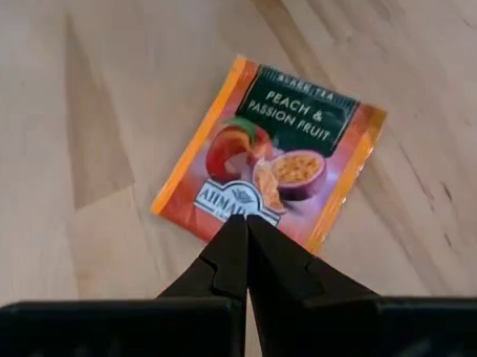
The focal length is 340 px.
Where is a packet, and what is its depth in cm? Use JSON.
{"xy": [276, 154], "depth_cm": 13.0}
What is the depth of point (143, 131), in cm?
15.5
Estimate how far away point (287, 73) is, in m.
0.144
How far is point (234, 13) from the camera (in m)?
0.161
